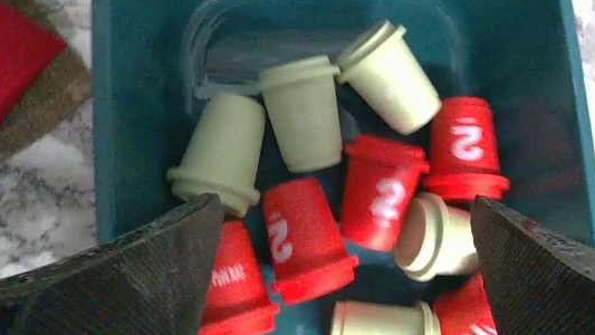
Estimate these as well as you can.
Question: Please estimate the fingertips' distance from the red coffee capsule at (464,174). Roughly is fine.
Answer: 7 cm

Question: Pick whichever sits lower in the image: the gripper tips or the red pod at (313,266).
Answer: the red pod at (313,266)

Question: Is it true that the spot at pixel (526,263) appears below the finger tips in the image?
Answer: yes

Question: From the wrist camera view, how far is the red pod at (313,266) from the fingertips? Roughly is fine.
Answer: 3 cm

